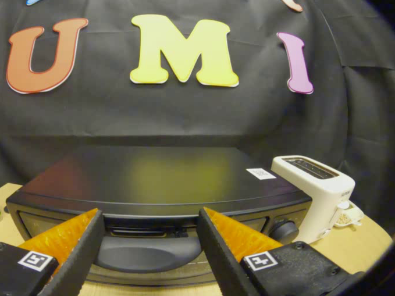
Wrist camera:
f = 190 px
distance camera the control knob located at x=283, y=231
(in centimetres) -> 17 cm
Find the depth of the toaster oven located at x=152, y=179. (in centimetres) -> 20 cm
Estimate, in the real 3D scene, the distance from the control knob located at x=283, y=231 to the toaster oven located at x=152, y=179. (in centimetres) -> 16 cm
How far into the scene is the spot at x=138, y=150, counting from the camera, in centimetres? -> 30 cm
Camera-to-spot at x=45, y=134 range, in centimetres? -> 41 cm
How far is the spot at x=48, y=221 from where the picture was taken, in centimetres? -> 12 cm
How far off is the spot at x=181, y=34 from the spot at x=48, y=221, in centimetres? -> 64 cm
